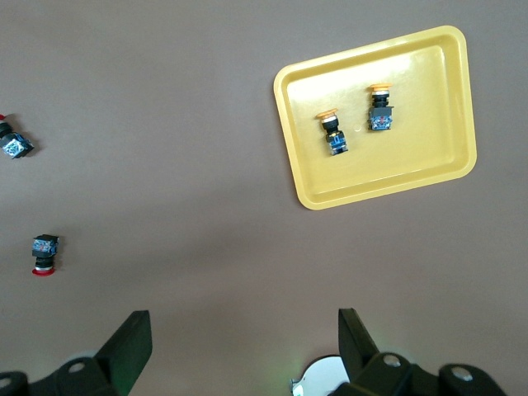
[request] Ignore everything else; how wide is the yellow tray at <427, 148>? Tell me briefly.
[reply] From the image, the width of the yellow tray at <427, 148> is estimated at 33.4 centimetres.
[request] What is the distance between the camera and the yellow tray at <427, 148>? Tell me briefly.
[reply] In this image, the depth of the yellow tray at <427, 148> is roughly 59.9 centimetres.
